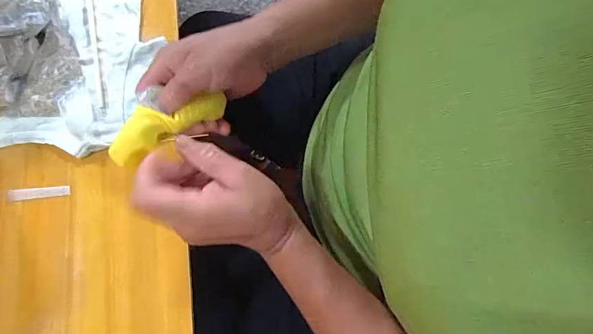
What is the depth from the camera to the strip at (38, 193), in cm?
39.2
